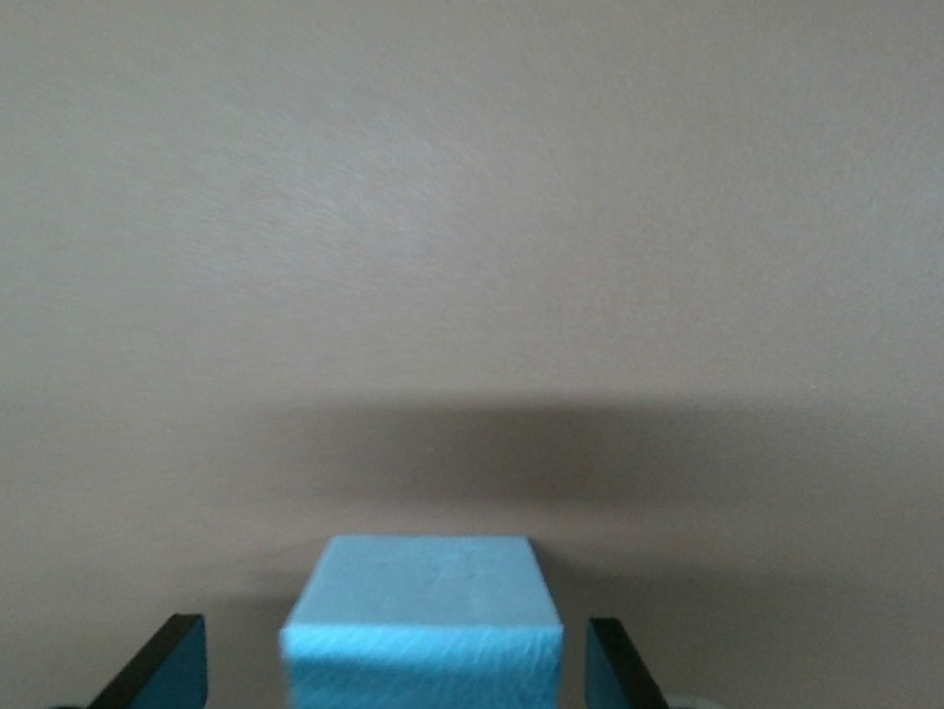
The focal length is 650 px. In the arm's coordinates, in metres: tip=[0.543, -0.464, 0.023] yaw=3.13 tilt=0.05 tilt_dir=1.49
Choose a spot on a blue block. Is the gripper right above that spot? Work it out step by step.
Blue block: at (421, 654)
Spot straight below the gripper: (398, 630)
Gap right in the image ≈ 0.008 m
Gap up in the image ≈ 0.013 m (measured parallel to the ground, though from here the point appears below the landing spot)
Image right, in the arm's axes = (cos(yaw), sin(yaw)) = (cos(3.13), sin(3.13)) = (-1.000, 0.012)
Image up, in the arm's axes = (-sin(yaw), cos(yaw)) = (-0.012, -1.000)
Move = gap right × image right + gap up × image up = 0.008 × (-1.000, 0.012) + 0.013 × (-0.012, -1.000) = (-0.008, -0.013) m
Goal = tip + move = (0.543, -0.464) + (-0.008, -0.013) = (0.535, -0.477) m
Distance to move = √((-0.008)² + (-0.013)²) = 0.015 m
Lined up (within 0.02 m)? 0.015 < 0.02, so yes
